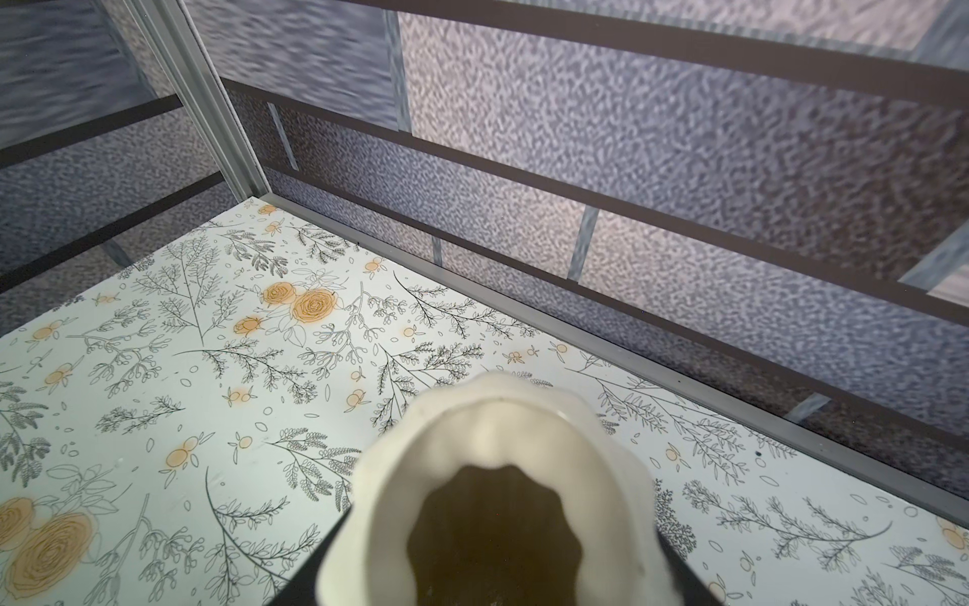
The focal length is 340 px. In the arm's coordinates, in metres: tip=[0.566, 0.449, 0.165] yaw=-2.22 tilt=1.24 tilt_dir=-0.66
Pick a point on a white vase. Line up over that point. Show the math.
White vase: pixel (550, 510)
Going straight down, the gripper lands at: (484, 583)
Gap right in the image: about 0.015 m
Gap up in the image: about -0.005 m (measured in the arm's xy plane; from this camera angle, the point appears above the landing spot)
Image right, in the arm's axes = (cos(yaw), sin(yaw)) = (cos(-2.22), sin(-2.22)) = (-0.605, -0.797)
Image up, in the arm's axes = (-sin(yaw), cos(yaw)) = (0.797, -0.605)
Move = gap right * image right + gap up * image up = 0.015 * (-0.605, -0.797) + (-0.005) * (0.797, -0.605) = (-0.013, -0.009) m
New position = tip + move = (0.566, 0.449) + (-0.013, -0.009) = (0.553, 0.440) m
Length of the move = sqrt((-0.013)^2 + (-0.009)^2) = 0.016 m
Lined up already (within 0.02 m)? 0.016 < 0.02, so yes
